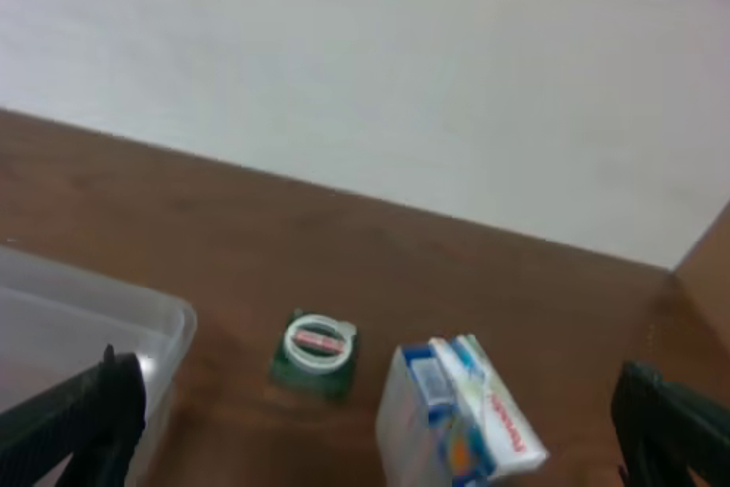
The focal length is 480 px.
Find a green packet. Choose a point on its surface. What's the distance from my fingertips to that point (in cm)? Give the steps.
Where the fingertips would meet: at (376, 396), depth ≈ 9.5 cm
Green packet: at (318, 345), depth ≈ 38.8 cm
Forward = object depth - fingertip depth = 38.8 - 9.5 = 29.3 cm
Right of the fingertips ≈ -4.8 cm
Down from the fingertips ≈ 6.7 cm
Total distance = sqrt(forward^2 + right^2 + down^2) = sqrt(29.3^2 + (-4.8)^2 + 6.7^2) = 30.4 cm
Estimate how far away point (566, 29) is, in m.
0.513
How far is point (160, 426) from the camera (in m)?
0.321
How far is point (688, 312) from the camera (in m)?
0.613
